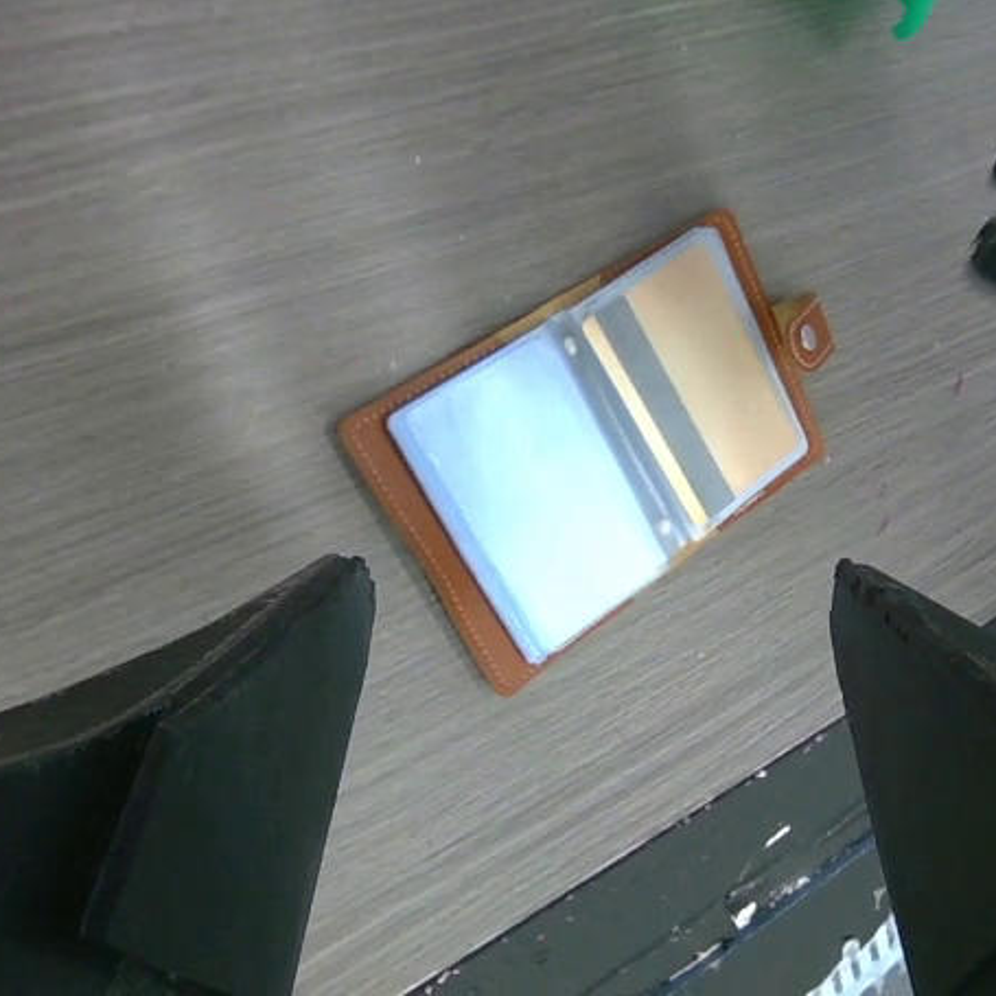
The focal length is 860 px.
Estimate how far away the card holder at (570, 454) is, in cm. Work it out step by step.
Real size ≈ 16.5 cm
Opposite edges: (421, 559), (819, 312)
Size in the image = √((819 − 421)² + (559 − 312)²) = 468 px
Depth = focal length × real size / size in the image = 860 × 16.5 / 468 = 30.3 cm
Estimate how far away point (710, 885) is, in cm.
33.5
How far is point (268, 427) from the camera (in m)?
0.245
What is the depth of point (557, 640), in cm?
28.5
